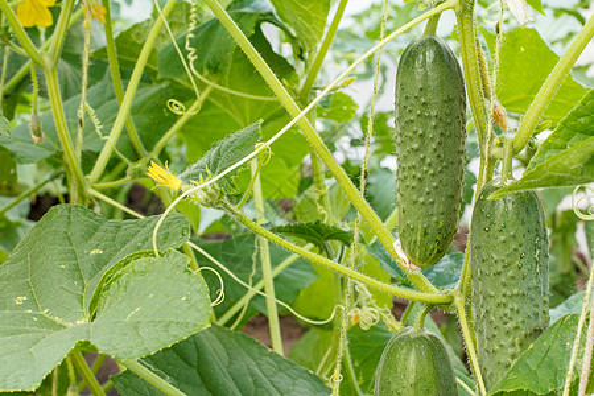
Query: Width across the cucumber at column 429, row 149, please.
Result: The cucumber at column 429, row 149: about 3.2 cm.
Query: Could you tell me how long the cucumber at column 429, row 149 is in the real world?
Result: About 11.2 cm.
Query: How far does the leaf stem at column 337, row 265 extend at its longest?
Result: Maybe 12.3 cm.
